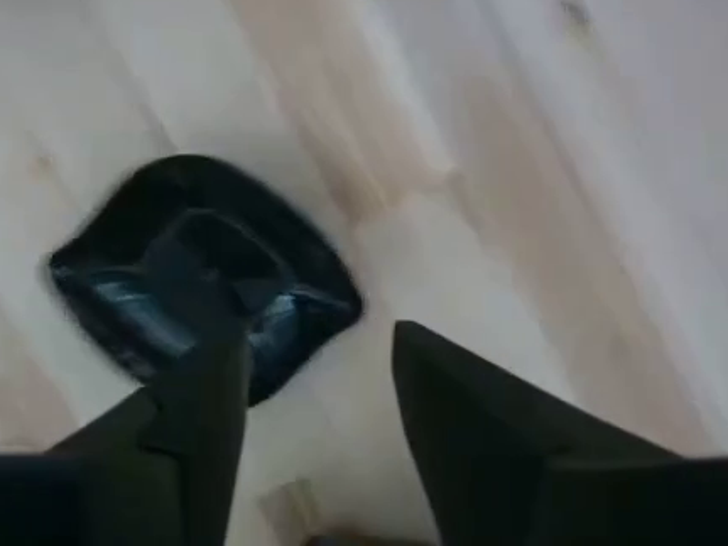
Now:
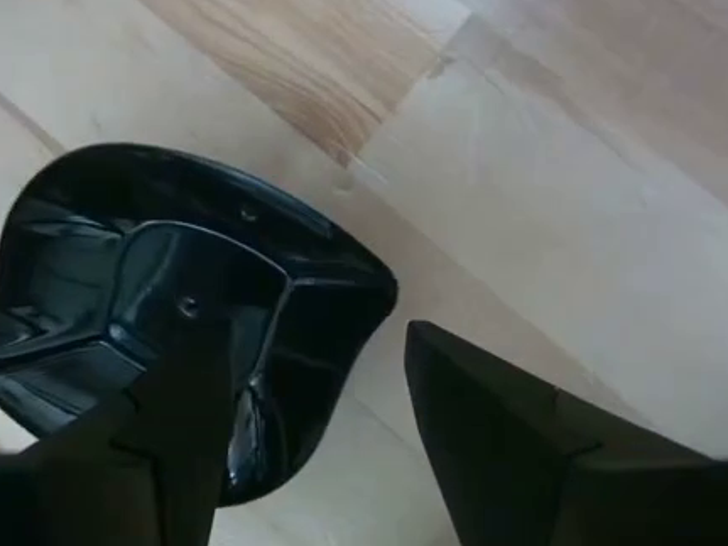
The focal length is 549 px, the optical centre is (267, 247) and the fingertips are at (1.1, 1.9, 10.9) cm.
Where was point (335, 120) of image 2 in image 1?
[355, 196]
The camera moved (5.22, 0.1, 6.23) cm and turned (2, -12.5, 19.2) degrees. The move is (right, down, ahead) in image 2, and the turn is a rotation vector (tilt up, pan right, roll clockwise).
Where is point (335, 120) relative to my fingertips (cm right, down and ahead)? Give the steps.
Match in image 1: (355, 196)
Lens distortion: small
Corrected for the turn = (355, 196) rotated by (-2, 12.5, -19.2) degrees = (461, 164)
Disparity in x = 461 - 335 = 126 px
Pixels from centre = 461 - 267 = 194 px
Depth = (focal length · move right - pixels from centre · move ahead) / disparity = (549 · 5.22 - 194 · 6.23) / 126 = (2865.78 - 1208.62) / 126 = 1657.16 / 126 = 13.2 cm
Right of the camera = (x - centre x) · depth / focal length = (335 - 267) · 13.2 / 549 = 1.6 cm
Down from the camera = (y - centre y) · depth / focal length = (120 - 247) · 13.2 / 549 = -3.1 cm
Offset = (right, down, depth) - fingertips = (1.6, -3.1, 13.2) - (1.1, 1.9, 10.9) = (0.5, -5.0, 2.3) cm
Is that point where the fingertips would close? no
